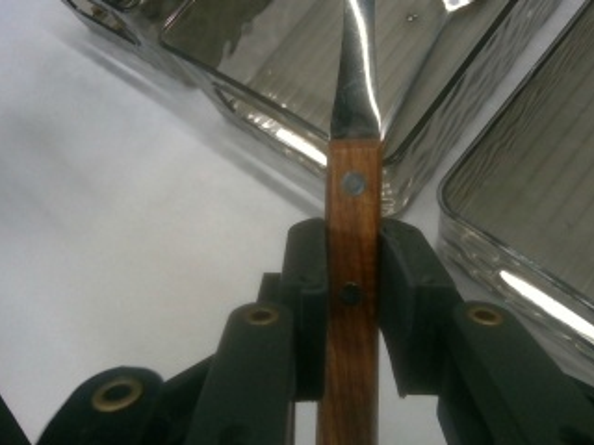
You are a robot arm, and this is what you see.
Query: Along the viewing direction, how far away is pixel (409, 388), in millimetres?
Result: 72 mm
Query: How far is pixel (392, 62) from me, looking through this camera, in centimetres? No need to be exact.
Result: 26 cm
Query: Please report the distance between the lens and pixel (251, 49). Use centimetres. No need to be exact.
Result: 30 cm
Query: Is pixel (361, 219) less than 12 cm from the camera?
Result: Yes
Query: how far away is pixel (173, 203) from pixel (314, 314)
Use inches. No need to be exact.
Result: 9 in
